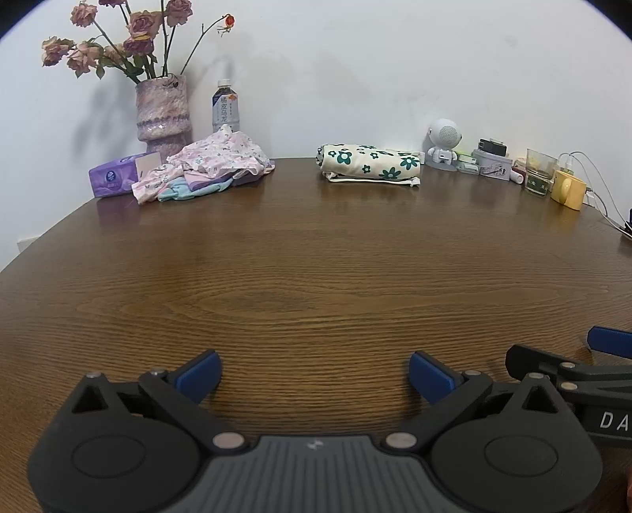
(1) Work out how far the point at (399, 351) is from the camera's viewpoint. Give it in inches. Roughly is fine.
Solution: 7 in
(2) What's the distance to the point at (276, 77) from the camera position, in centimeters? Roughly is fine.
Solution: 58 cm
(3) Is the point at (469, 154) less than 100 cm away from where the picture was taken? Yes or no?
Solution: yes
